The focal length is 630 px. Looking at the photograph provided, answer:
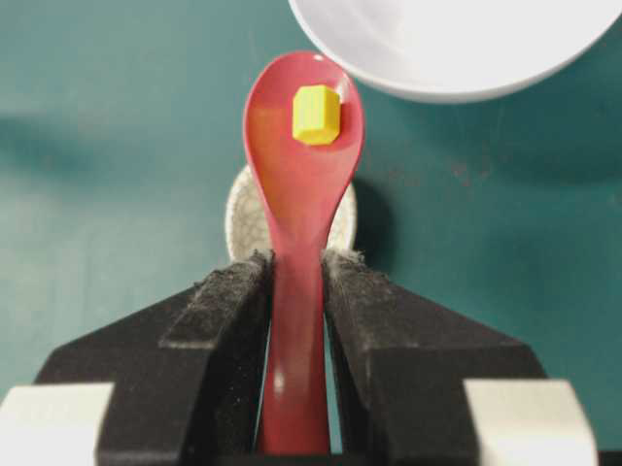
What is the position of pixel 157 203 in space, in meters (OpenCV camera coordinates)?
(-0.080, -0.021, 0.339)

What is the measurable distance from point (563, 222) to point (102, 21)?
286 mm

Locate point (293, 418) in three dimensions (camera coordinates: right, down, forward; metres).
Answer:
(-0.003, 0.041, 0.146)

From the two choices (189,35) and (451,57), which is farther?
(189,35)

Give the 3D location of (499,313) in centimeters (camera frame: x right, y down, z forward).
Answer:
(8.7, 3.2, 28.5)

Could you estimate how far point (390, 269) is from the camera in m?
0.301

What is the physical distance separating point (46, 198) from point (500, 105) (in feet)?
0.817

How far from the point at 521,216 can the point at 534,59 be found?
71mm

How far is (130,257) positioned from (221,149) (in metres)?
0.075

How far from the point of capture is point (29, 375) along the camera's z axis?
0.326 meters

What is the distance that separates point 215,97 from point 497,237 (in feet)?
0.553

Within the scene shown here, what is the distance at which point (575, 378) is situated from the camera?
27.0 cm

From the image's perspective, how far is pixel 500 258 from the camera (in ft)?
0.957

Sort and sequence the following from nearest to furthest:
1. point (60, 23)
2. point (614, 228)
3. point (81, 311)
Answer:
1. point (614, 228)
2. point (81, 311)
3. point (60, 23)

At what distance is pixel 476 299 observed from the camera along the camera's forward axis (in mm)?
289

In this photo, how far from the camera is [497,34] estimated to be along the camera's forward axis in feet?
1.008

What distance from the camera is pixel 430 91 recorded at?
0.821 ft

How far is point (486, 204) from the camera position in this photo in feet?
0.985

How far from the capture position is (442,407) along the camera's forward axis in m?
0.076

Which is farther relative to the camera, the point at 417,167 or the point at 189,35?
the point at 189,35

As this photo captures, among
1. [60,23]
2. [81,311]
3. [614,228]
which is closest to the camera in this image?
[614,228]

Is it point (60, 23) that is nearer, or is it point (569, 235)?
point (569, 235)

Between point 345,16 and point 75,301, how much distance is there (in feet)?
0.656
